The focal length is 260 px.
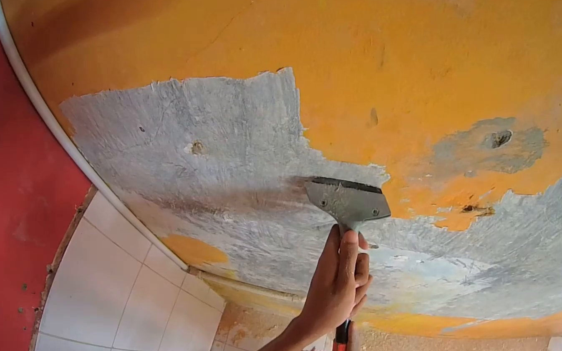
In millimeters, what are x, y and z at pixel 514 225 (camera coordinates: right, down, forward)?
(330, 57, 248)

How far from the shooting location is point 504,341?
1032 millimetres

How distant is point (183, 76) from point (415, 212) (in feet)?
1.050

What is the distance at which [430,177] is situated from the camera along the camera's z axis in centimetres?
24.6

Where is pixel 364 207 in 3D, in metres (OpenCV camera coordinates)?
(0.096, 0.035, 0.283)

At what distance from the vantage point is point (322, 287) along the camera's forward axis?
0.264m

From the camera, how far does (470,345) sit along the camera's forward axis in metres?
1.085

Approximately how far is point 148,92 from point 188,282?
3.166 feet

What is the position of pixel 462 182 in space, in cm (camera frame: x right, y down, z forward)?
(19.9, 0.0, 23.2)

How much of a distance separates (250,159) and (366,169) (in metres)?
0.140

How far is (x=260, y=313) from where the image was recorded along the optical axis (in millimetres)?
1432

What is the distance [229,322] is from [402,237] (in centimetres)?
143.6

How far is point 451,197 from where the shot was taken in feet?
0.848

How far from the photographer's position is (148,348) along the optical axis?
0.718m

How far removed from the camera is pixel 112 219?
21.85 inches

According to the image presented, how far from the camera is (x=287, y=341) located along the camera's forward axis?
0.265 m

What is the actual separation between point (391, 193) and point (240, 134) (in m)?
0.190

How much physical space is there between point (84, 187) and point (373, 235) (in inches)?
24.36
